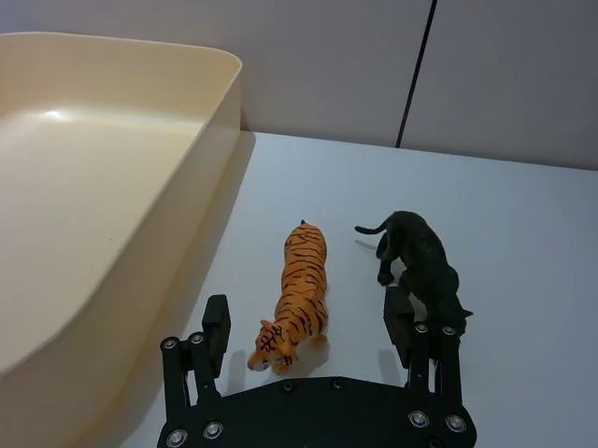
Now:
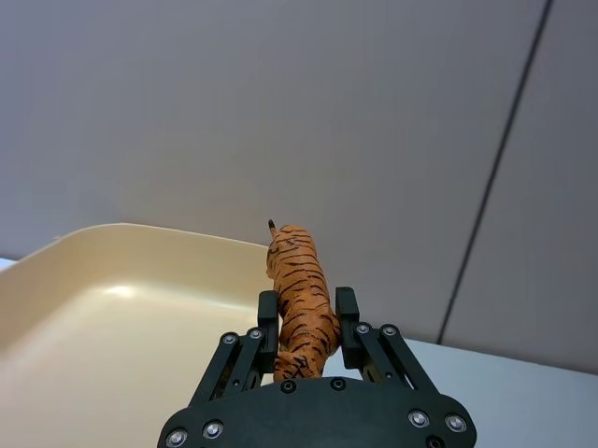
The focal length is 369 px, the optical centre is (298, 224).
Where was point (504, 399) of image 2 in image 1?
[453, 183]
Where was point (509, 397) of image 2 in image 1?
[459, 181]
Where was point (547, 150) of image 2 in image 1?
out of view
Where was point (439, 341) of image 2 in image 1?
[398, 144]
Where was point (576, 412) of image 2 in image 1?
[521, 189]
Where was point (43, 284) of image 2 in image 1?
out of view
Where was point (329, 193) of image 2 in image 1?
out of view
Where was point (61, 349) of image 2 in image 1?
out of view
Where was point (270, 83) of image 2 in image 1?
out of view
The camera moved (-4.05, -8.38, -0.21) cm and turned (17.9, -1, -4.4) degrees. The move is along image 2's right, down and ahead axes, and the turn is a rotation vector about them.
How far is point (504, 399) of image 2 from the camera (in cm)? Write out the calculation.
In image 1: (453, 183)
Lens distortion: small
With the camera's turn undone = (453, 183) rotated by (-17.9, 1, 4.4) degrees = (462, 312)
Disparity in y = 312 - 399 = -87 px
Pixels from centre = 312 - 224 = 88 px
Depth = (focal length · move down - pixels from centre · move ahead) / disparity = (369 · (-8.38) - 88 · (-0.21)) / (-87) = (-3092.22 - (-18.48)) / (-87) = -3073.74 / (-87) = 35.3 cm
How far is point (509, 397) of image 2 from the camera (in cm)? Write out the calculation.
In image 1: (459, 181)
Lens distortion: small
With the camera's turn undone = (459, 181) rotated by (-17.9, 1, 4.4) degrees = (468, 311)
Disparity in y = 311 - 397 = -86 px
Pixels from centre = 311 - 224 = 87 px
Depth = (focal length · move down - pixels from centre · move ahead) / disparity = (369 · (-8.38) - 87 · (-0.21)) / (-86) = (-3092.22 - (-18.27)) / (-86) = -3073.95 / (-86) = 35.7 cm
